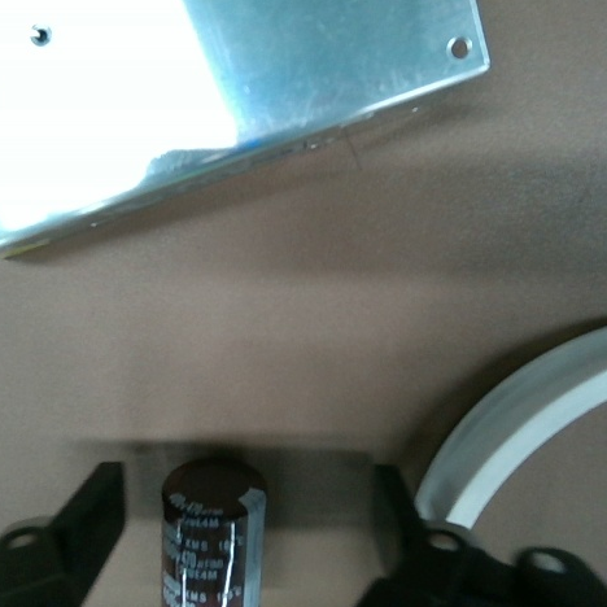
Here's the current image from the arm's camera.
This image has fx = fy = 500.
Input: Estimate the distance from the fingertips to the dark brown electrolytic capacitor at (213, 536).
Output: About 3.3 centimeters.
